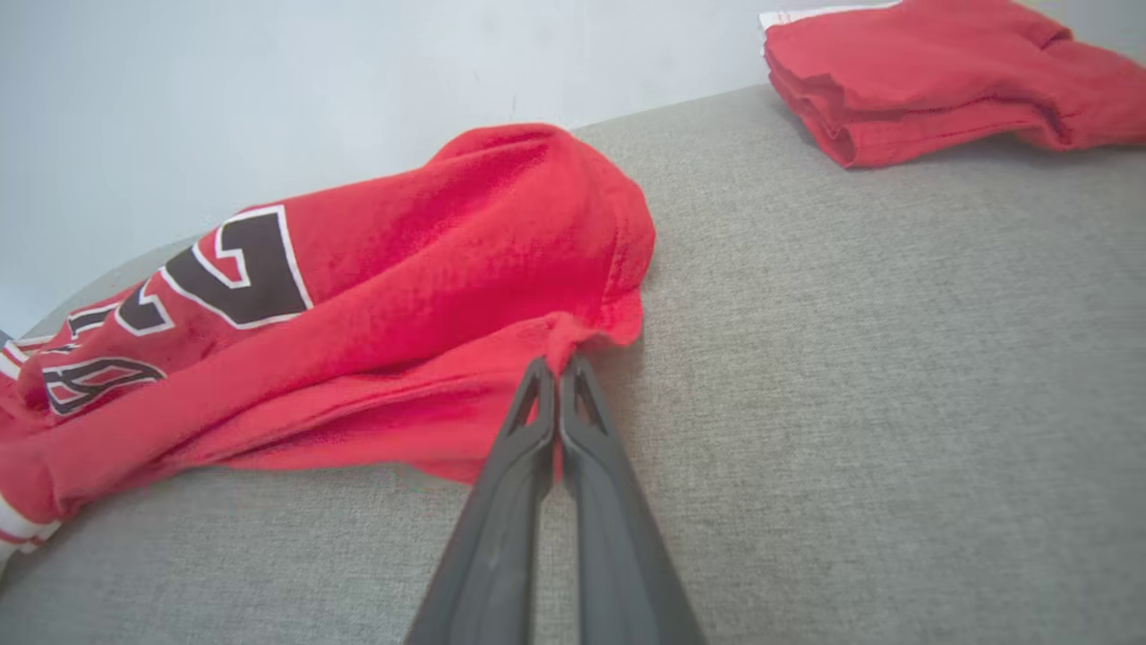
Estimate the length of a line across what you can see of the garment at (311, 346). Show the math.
Actual size ≈ 10.3 cm
Opposite edges: (262, 205), (352, 464)
Size in pixels = √((352 - 262)² + (464 - 205)²) = 274 px
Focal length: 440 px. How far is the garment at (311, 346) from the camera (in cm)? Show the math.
Depth = focal length · actual size / size in pixels = 440 · 10.3 / 274 = 16.5 cm
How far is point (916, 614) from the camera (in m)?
0.097
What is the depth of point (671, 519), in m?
0.125
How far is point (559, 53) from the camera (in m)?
0.480
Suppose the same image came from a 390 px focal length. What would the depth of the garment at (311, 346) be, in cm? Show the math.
Depth = focal length · actual size / size in pixels = 390 · 10.3 / 274 = 14.7 cm
